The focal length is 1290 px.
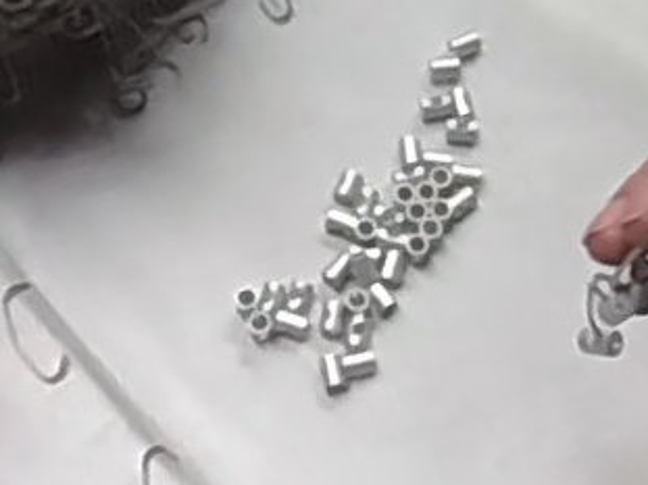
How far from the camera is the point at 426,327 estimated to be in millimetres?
456

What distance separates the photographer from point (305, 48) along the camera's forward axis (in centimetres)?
49.4

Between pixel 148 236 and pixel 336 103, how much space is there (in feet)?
0.282

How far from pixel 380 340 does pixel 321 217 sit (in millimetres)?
50

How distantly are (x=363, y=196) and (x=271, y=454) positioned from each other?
98mm

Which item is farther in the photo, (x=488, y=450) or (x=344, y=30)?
(x=344, y=30)

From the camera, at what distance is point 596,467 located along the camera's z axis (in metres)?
0.439

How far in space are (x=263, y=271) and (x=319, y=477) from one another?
2.99 inches

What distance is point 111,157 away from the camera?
1.569 feet

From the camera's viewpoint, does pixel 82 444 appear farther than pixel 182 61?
No

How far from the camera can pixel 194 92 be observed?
0.488 metres

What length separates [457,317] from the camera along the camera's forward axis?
1.504 ft

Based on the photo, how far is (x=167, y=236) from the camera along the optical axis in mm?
467

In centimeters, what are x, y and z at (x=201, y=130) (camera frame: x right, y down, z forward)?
(-4.5, -4.2, 48.3)

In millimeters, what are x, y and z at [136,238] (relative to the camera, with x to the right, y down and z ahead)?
(-67, -1, 466)

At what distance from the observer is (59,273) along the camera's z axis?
45.9cm

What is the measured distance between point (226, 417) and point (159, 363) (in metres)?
0.030

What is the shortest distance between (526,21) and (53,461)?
0.787 ft

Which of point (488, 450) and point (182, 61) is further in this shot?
point (182, 61)

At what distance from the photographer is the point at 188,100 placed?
487 millimetres

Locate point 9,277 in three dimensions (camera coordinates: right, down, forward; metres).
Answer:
(-0.110, 0.012, 0.458)
